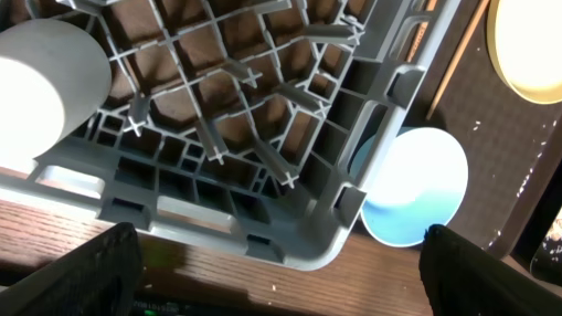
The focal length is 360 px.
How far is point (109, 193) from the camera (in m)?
0.228
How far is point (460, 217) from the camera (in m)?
0.427
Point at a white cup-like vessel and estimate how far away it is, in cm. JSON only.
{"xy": [20, 90], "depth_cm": 17.4}
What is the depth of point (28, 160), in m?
0.218
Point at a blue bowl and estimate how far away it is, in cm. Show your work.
Pixel: (419, 187)
Endpoints: (391, 244), (440, 131)
Size in pixels = √((440 − 391)² + (244 − 131)²) = 123 px
Physical size ≈ 11.9 cm
Depth = focal length × physical size / size in pixels = 360 × 11.9 / 123 = 34.8 cm
